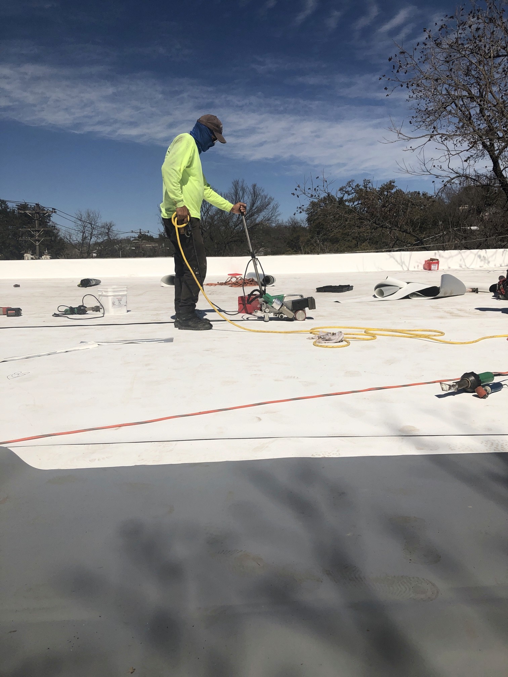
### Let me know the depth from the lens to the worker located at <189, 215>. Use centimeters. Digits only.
441.8

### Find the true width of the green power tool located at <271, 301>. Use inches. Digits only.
18.7

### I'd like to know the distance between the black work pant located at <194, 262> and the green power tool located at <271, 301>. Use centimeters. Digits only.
76.9

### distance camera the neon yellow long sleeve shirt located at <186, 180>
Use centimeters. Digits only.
446.0

